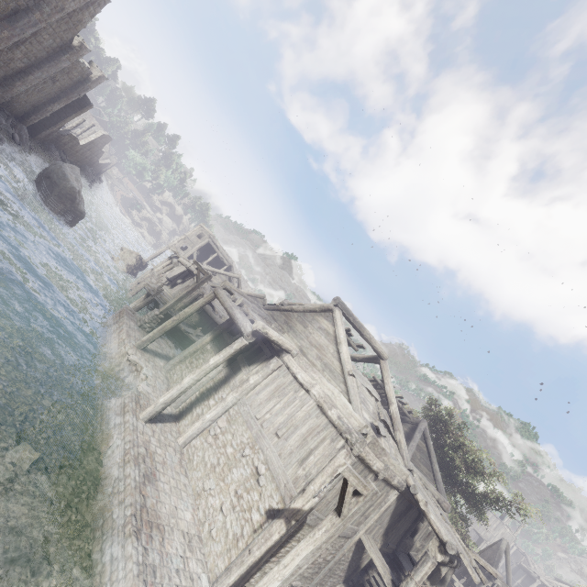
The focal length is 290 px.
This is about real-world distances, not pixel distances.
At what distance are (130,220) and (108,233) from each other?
30648 mm

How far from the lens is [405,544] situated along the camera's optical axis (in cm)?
1538

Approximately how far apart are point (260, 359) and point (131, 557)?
7.47 metres

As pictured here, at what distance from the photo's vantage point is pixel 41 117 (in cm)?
2842

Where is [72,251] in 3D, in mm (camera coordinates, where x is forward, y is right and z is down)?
(21297, -16006, -3028)

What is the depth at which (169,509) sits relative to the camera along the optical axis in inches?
335

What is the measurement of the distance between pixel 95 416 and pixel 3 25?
83.9ft

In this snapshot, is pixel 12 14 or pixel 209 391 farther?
pixel 12 14

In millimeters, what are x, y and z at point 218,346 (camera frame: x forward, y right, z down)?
(14969, -3812, 2690)

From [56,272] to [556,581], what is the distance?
74.0m

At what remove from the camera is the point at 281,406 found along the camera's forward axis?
35.8 feet

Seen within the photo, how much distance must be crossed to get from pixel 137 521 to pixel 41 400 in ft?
15.9

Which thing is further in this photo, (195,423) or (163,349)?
(163,349)

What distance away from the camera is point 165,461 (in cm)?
991

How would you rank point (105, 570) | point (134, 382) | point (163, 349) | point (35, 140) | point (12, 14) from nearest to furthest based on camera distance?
point (105, 570)
point (134, 382)
point (163, 349)
point (12, 14)
point (35, 140)

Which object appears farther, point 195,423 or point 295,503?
point 195,423

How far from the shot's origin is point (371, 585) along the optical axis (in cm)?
1398

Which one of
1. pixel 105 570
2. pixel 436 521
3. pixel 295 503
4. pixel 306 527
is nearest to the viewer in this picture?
pixel 105 570

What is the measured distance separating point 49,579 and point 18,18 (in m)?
29.5

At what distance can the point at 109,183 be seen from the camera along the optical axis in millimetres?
69250

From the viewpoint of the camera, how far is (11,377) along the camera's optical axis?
28.0 ft

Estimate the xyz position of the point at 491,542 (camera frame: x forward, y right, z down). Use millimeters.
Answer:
(43750, 29463, 37119)

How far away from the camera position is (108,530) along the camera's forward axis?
23.3 ft
